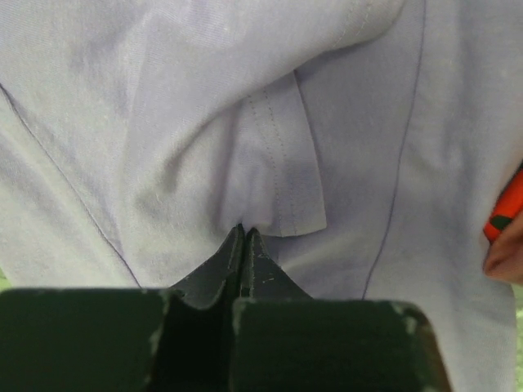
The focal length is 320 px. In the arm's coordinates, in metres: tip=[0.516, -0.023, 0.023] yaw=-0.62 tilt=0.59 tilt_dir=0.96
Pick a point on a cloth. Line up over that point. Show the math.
Cloth: pixel (349, 128)
Where the gripper would land: (247, 236)
Gap right in the image: about 0.042 m
Gap up in the image: about 0.050 m
Image right, in the arm's axes = (cos(yaw), sin(yaw)) = (cos(-0.62), sin(-0.62)) = (0.814, -0.581)
Image up, in the arm's axes = (-sin(yaw), cos(yaw)) = (0.581, 0.814)
Move = gap right * image right + gap up * image up = 0.042 * (0.814, -0.581) + 0.050 * (0.581, 0.814) = (0.063, 0.016) m
Target = tip + move = (0.516, -0.023) + (0.063, 0.016) = (0.579, -0.007) m
Length of the move = sqrt(0.063^2 + 0.016^2) = 0.065 m
Lined up to begin with (within 0.02 m)? 0.065 >= 0.02, so no
